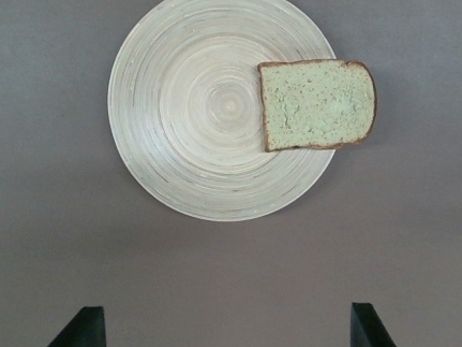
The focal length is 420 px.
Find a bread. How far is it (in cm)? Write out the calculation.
Location: (321, 101)
Edges: (263, 107), (375, 101)
Size in pixels = √((375 − 263)² + (107 − 101)²) = 112 px
True size ≈ 14.0 cm
Depth = focal length × true size / size in pixels = 420 × 14.0 / 112 = 52.5 cm
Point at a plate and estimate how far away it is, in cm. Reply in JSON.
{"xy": [184, 106], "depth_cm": 55.8}
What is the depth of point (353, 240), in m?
0.594
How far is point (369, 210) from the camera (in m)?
0.588
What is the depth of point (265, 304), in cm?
60.8
